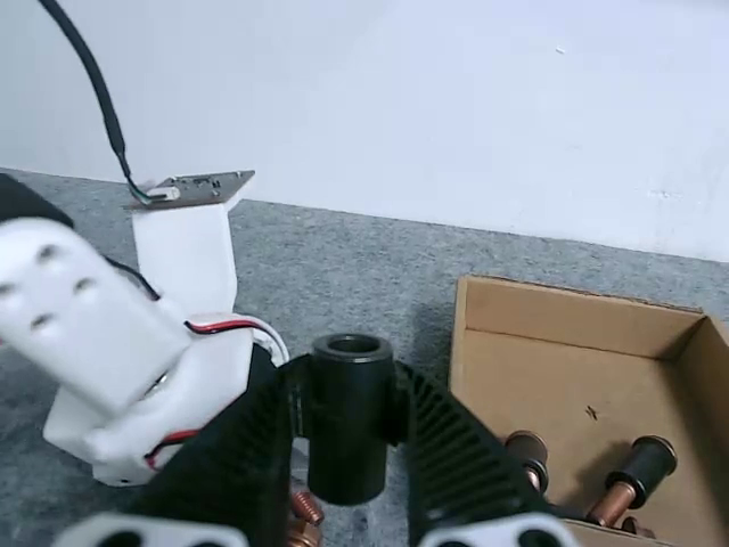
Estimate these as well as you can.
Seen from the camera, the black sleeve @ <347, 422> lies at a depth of 0.117 meters.
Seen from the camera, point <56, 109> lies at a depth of 0.445 meters.
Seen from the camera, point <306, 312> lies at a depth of 0.338 meters.
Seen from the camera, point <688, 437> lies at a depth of 0.276 meters.
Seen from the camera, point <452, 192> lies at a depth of 0.451 meters.
